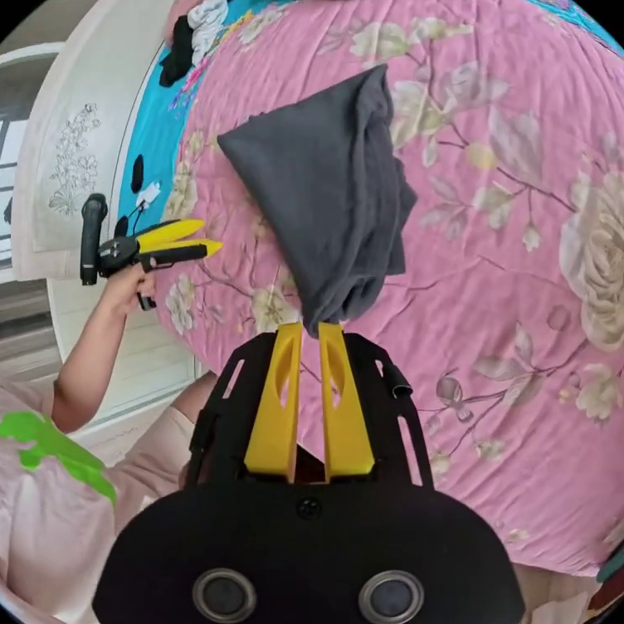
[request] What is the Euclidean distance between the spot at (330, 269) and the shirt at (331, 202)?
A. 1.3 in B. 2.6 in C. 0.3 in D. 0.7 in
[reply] B
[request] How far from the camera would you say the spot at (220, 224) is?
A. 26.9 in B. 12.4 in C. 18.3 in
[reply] B
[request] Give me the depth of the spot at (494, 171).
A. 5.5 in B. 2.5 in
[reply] A
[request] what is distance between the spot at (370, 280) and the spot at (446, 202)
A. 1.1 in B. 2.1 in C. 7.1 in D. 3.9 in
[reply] D
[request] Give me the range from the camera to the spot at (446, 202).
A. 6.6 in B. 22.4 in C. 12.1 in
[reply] A
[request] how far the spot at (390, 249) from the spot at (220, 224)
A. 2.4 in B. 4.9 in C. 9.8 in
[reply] C
